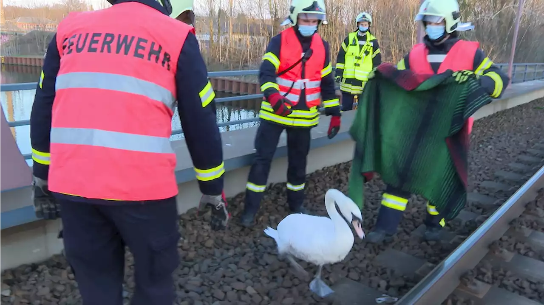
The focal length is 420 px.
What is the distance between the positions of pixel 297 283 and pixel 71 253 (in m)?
1.84

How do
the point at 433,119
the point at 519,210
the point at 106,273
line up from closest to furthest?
the point at 106,273 < the point at 433,119 < the point at 519,210

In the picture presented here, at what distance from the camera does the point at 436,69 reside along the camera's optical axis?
11.4 ft

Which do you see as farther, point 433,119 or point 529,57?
point 529,57

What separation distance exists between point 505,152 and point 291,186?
4944 millimetres

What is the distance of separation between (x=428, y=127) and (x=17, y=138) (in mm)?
7231

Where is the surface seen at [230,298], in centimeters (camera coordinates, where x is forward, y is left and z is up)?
(296, 29, -104)

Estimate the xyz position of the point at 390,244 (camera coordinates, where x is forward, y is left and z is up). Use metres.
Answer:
(3.89, -1.10, -0.86)

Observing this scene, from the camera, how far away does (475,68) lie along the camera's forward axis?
3.34 metres

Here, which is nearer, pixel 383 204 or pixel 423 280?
pixel 423 280

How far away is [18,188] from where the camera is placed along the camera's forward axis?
9.73 feet

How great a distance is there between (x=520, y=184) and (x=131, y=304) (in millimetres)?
5395

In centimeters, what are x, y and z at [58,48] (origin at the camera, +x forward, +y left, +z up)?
(176, 90, 44)

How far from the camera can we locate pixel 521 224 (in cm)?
432

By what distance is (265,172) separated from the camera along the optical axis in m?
4.01

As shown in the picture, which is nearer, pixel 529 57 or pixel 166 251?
pixel 166 251

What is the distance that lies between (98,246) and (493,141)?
7998 mm

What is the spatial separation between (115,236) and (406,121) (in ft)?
8.23

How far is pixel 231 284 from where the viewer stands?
10.2ft

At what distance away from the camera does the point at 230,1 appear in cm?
1844

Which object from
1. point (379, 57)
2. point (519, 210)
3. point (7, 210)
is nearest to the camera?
point (7, 210)

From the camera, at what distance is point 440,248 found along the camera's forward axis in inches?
151

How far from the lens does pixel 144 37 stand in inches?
64.0
